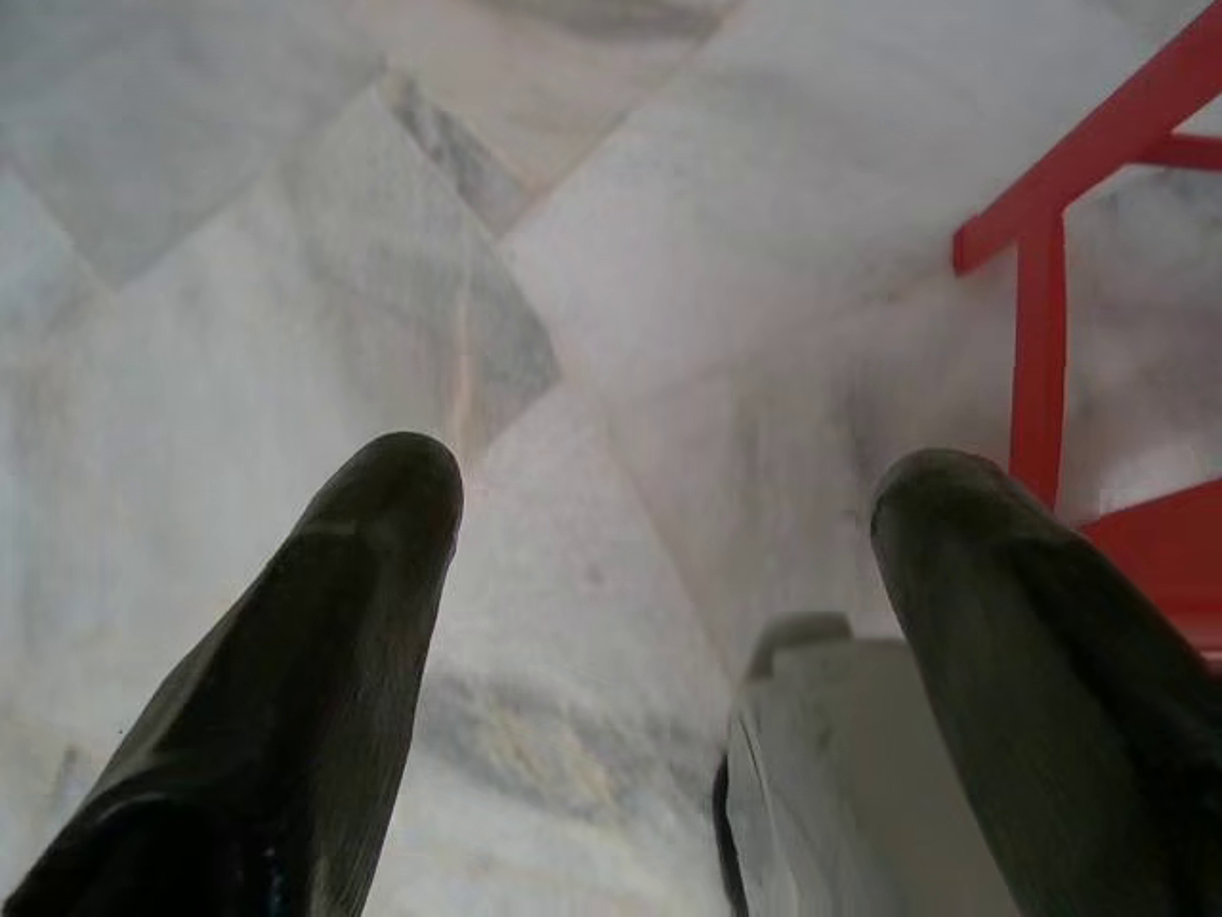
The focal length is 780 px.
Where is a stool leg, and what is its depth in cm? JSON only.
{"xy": [1037, 402], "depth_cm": 46.2}
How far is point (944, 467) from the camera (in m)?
0.095
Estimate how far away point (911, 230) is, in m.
0.616
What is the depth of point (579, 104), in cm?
66.5
